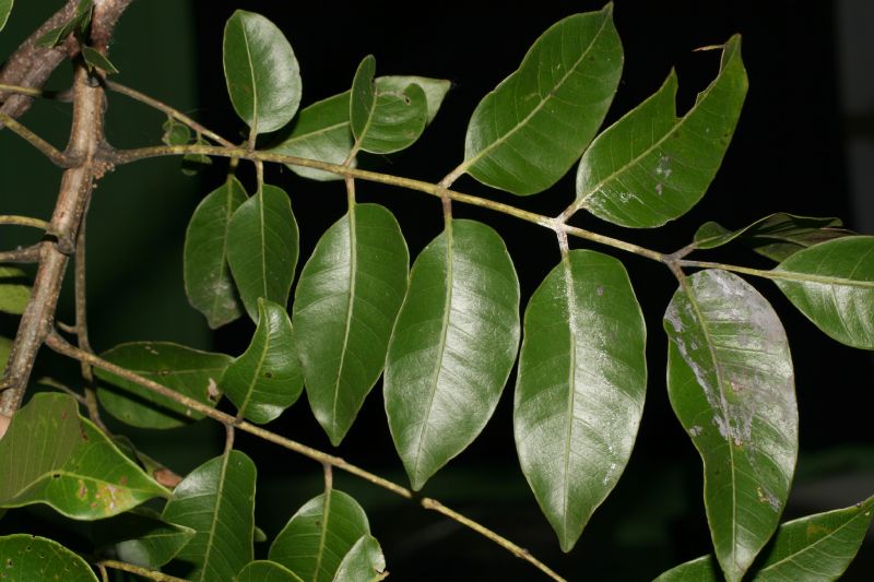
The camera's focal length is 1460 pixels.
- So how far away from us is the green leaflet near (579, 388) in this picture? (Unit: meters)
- The depth is 0.406 meters.
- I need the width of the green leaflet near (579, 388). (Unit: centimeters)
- Maybe 3.5 centimeters.
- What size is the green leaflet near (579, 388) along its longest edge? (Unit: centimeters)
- around 8.3 centimeters
